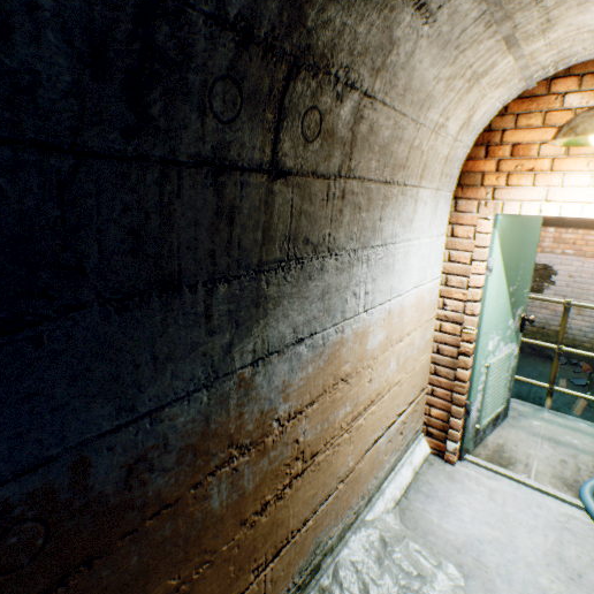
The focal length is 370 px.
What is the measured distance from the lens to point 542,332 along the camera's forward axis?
6758 mm

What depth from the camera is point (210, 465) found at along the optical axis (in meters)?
1.26

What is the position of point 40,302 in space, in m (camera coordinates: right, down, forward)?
(-0.52, 0.01, 0.76)

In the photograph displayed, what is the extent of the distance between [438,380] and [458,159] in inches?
70.5

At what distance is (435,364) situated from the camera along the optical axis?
3148 millimetres

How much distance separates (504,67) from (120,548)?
2684mm

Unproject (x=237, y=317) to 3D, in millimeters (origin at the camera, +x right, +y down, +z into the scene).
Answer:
(-195, 63, 1221)

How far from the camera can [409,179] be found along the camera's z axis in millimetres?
2057

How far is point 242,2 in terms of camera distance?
2.78ft

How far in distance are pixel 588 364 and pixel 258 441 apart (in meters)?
7.14

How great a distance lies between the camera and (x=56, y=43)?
0.65 metres

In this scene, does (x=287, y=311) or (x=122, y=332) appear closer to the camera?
(x=122, y=332)

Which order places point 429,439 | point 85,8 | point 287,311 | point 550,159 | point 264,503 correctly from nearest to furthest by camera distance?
point 85,8 < point 287,311 < point 264,503 < point 550,159 < point 429,439

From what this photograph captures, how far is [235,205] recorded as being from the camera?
3.63ft

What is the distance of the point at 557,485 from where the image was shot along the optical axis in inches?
119

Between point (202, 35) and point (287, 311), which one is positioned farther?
point (287, 311)

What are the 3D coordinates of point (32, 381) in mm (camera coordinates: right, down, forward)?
(-550, 174, 781)

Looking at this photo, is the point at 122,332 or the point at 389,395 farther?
the point at 389,395

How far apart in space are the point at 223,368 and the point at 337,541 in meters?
1.67

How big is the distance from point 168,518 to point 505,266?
2958 mm

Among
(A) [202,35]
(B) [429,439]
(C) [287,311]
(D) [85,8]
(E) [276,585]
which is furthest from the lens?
(B) [429,439]

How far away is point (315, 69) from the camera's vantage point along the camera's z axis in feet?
3.72

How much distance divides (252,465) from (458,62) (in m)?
2.00
